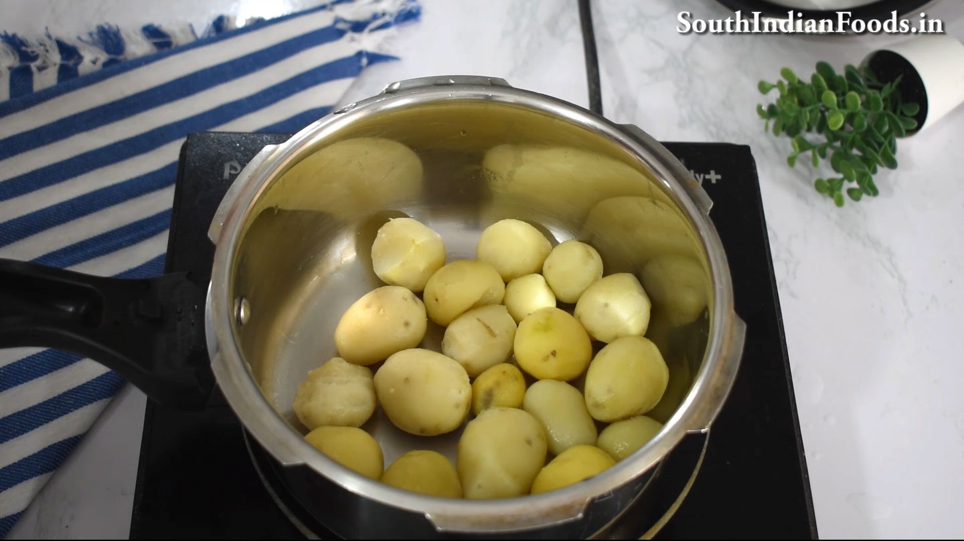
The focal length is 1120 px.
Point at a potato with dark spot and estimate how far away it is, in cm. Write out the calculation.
Position in the image: (423, 392)
Endpoints: (376, 372), (468, 412)
Size in pixels = √((468 − 376)² + (412 − 372)²) = 100 px
True size ≈ 4.1 cm
Distance = focal length × true size ÷ size in pixels = 1120 × 4.1 ÷ 100 = 45.9 cm
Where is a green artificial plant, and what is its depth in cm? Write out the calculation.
Position in the image: (839, 125)
Endpoints: (760, 83), (896, 154)
Size in pixels = √((896 − 760)² + (154 − 83)²) = 153 px
True size ≈ 8.2 cm
Distance = focal length × true size ÷ size in pixels = 1120 × 8.2 ÷ 153 = 60.0 cm
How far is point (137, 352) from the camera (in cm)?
42.5
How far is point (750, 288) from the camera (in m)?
0.518
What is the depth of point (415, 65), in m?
0.637
